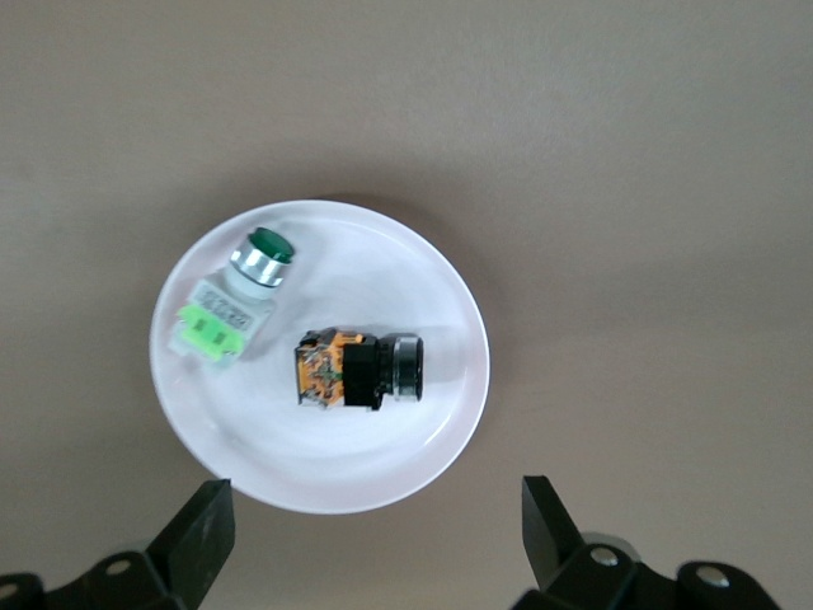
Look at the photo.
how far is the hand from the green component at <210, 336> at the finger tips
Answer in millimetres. 135
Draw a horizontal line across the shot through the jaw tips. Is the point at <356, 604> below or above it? below
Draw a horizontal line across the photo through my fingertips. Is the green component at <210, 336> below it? no
